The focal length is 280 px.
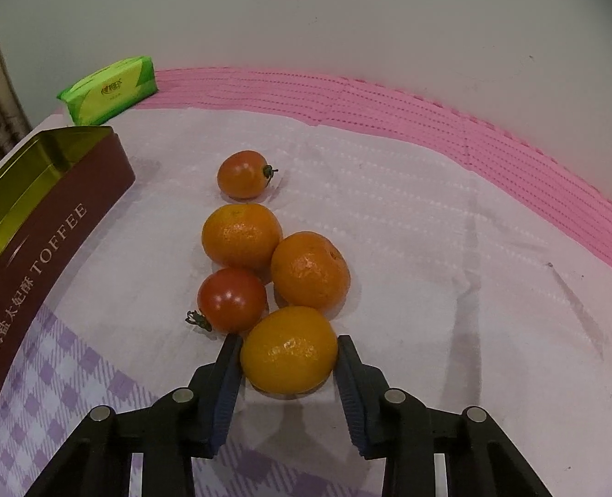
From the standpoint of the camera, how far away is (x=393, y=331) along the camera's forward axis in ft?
0.44

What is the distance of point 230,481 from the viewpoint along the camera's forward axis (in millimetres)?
88

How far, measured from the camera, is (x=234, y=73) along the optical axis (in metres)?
0.34

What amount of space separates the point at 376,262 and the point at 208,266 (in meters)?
0.10

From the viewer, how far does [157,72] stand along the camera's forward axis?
0.39 meters

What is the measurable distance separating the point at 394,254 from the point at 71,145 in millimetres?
308

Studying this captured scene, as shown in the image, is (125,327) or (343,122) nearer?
(125,327)

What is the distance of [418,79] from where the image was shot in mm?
294

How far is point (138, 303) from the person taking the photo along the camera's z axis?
0.448 ft

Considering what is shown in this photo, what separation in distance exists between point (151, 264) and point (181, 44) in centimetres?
41.9

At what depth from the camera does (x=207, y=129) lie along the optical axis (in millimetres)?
244

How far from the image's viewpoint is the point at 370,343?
0.13 meters

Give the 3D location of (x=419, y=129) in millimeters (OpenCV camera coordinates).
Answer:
(116, -122, 256)

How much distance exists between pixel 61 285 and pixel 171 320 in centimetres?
9.8

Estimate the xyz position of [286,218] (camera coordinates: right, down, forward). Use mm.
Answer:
(-12, -19, 177)

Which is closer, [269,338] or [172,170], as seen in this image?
[269,338]

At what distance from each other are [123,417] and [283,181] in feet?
0.57

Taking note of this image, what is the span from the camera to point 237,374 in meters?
0.10

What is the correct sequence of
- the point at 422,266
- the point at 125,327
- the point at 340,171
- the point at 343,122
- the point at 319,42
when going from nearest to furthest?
the point at 125,327 < the point at 422,266 < the point at 340,171 < the point at 343,122 < the point at 319,42

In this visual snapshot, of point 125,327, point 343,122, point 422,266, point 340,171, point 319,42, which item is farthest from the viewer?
point 319,42

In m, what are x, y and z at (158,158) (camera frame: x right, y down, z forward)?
(-0.128, -0.082, 0.218)

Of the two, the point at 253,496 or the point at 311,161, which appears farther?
the point at 311,161

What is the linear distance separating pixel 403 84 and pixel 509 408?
0.36 meters
